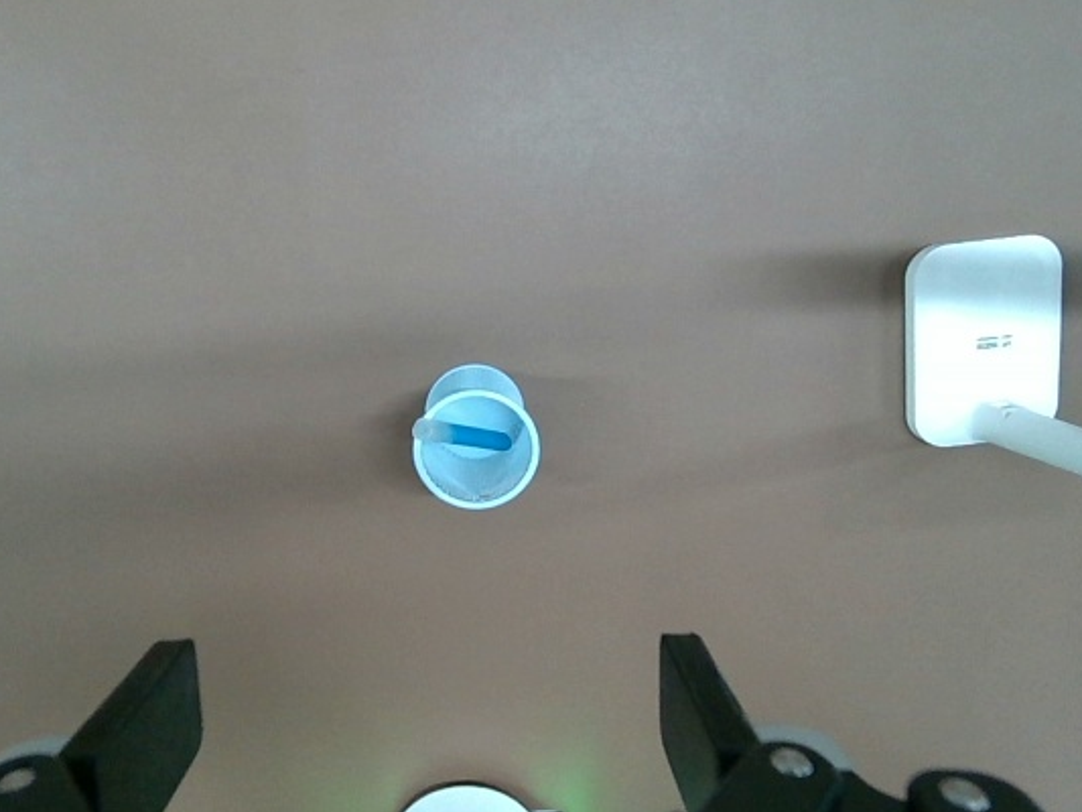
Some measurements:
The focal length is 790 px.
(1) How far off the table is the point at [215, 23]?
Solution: Its height is 0.000m.
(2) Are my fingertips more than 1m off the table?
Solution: nope
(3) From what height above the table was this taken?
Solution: It's 0.638m up.
